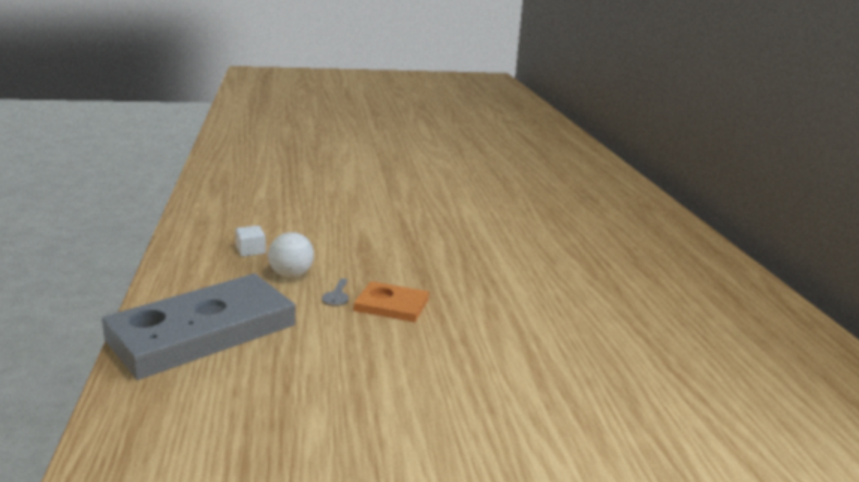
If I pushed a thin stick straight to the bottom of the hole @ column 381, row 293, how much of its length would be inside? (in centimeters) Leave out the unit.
0.7
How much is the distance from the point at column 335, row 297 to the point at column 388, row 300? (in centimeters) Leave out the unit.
5.3
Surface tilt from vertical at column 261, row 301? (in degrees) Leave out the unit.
90
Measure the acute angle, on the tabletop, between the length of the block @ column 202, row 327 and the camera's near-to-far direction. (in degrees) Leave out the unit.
48
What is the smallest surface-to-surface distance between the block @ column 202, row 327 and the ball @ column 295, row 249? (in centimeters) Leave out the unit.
2.7
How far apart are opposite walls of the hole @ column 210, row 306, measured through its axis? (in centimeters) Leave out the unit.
2.7
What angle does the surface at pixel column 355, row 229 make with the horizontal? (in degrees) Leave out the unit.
0
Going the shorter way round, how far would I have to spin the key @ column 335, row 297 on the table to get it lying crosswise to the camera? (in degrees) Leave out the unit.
87
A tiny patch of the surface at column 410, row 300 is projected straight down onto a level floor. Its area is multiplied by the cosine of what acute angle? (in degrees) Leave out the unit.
0
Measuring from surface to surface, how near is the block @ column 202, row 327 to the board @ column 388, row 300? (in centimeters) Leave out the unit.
5.8
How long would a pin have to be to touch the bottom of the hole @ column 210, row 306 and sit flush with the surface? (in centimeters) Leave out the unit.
0.6
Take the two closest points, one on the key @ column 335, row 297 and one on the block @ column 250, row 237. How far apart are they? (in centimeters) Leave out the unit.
10.3
